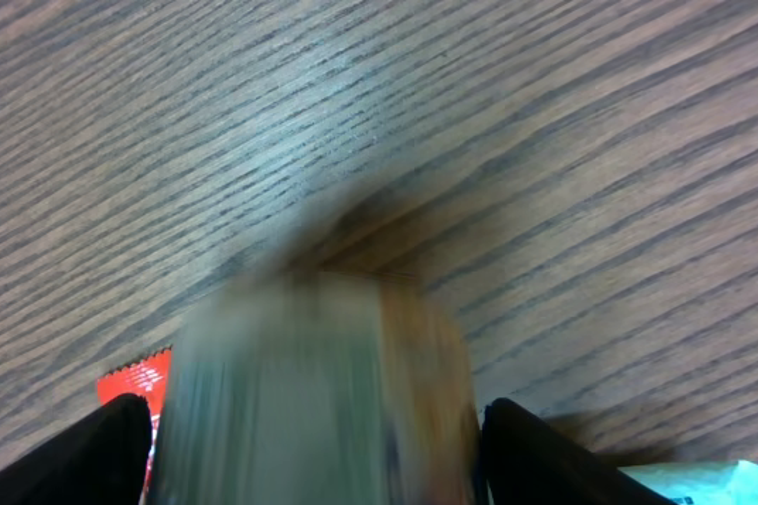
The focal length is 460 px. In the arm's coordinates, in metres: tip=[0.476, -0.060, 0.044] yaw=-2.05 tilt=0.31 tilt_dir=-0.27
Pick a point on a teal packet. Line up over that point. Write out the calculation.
Teal packet: at (712, 485)
Spot straight below the gripper: (331, 343)
Offset right in the picture ≈ 0.105 m
Offset up in the picture ≈ -0.033 m
Picture right, in the arm's axes = (cos(yaw), sin(yaw)) = (cos(-2.05), sin(-2.05)) = (-0.461, -0.887)
Picture up, in the arm's axes = (-sin(yaw), cos(yaw)) = (0.887, -0.461)
Move = offset right × picture right + offset up × picture up = 0.105 × (-0.461, -0.887) + (-0.033) × (0.887, -0.461) = (-0.078, -0.078) m
Target = tip + move = (0.476, -0.060) + (-0.078, -0.078) = (0.398, -0.138) m
Distance to move = √((-0.078)² + (-0.078)²) = 0.110 m
Lined up before the move (within 0.02 m)? 0.110 ≥ 0.02, so no
